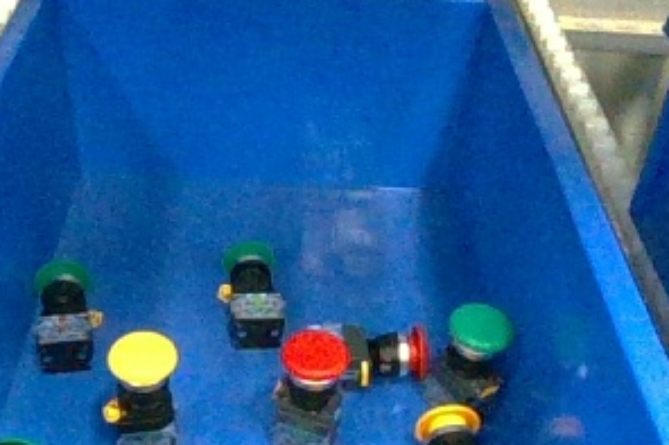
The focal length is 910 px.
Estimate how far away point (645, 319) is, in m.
0.401
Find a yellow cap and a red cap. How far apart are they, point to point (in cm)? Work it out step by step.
Yellow cap: pixel (141, 355), depth ≈ 52.3 cm
Red cap: pixel (317, 355), depth ≈ 52.0 cm
Gap across the image ≈ 10.2 cm
Depth gap = 52.3 − 52.0 = 0.3 cm
Distance = √(gap across the image² + depth gap²) = √(10.2² + 0.3²) = 10.2 cm
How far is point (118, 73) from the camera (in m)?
0.734
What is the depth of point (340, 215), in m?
0.758
